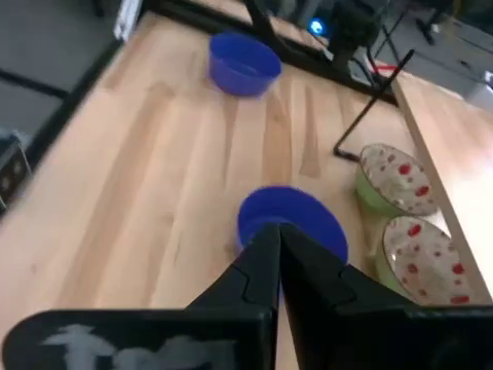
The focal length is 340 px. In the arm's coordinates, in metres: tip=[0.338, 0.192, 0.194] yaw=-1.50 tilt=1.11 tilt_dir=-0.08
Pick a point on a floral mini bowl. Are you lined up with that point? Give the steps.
Floral mini bowl: at (416, 260)
Going straight down, the gripper lands: below the image
Error right in the image ≈ 0.253 m
Error up in the image ≈ 0.138 m
Image right, in the arm's axes = (cos(yaw), sin(yaw)) = (cos(-1.50), sin(-1.50)) = (0.071, -0.997)
Image up, in the arm's axes = (-sin(yaw), cos(yaw)) = (0.997, 0.071)
Move = error right × image right + error up × image up = 0.253 × (0.071, -0.997) + 0.138 × (0.997, 0.071) = (0.156, -0.242) m
New position = tip + move = (0.338, 0.192) + (0.156, -0.242) = (0.494, -0.050) m
Distance to move = √(0.156² + (-0.242)²) = 0.288 m
Lined up (within 0.02 m)? 0.288 ≥ 0.02, so no
